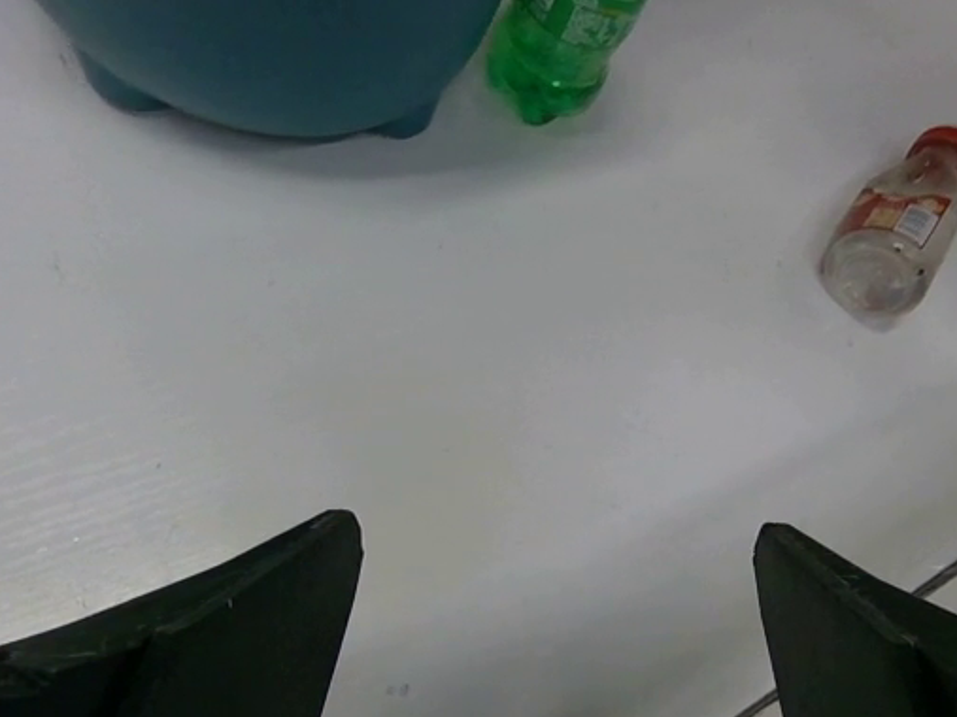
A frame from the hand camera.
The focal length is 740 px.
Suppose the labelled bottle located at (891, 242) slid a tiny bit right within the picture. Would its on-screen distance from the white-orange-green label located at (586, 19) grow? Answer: yes
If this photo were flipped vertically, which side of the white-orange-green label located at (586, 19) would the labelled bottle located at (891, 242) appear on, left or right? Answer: right
